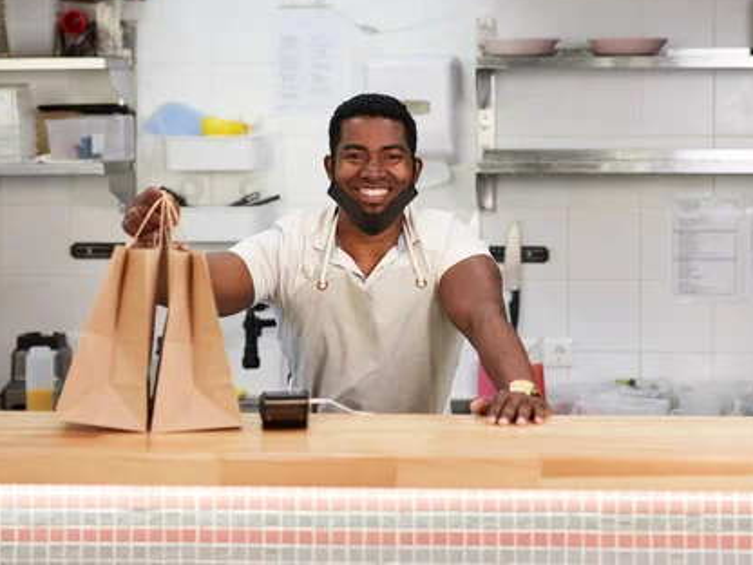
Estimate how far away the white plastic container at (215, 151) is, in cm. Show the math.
Edge pixels: (164, 155), (267, 153)
True span ≈ 32.9 cm
Span in the image = √((267 − 164)² + (155 − 153)²) = 103 px
Focal length ≈ 1550 px
Distance = focal length × true span ÷ span in the image = 1550 × 32.9 ÷ 103 = 495.1 cm
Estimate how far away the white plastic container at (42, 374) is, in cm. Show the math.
Edge pixels: (40, 345), (40, 411)
True span ≈ 20.8 cm
Span in the image = 411 − 345 = 66 px
Distance = focal length × true span ÷ span in the image = 1550 × 20.8 ÷ 66 = 488.5 cm
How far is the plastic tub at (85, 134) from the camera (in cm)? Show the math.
Edge pixels: (47, 136), (135, 136)
True span ≈ 28.4 cm
Span in the image = 135 − 47 = 88 px
Distance = focal length × true span ÷ span in the image = 1550 × 28.4 ÷ 88 = 500.2 cm
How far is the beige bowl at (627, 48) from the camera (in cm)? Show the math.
Edge pixels: (588, 43), (666, 43)
True span ≈ 24.1 cm
Span in the image = 666 − 588 = 78 px
Distance = focal length × true span ÷ span in the image = 1550 × 24.1 ÷ 78 = 478.9 cm
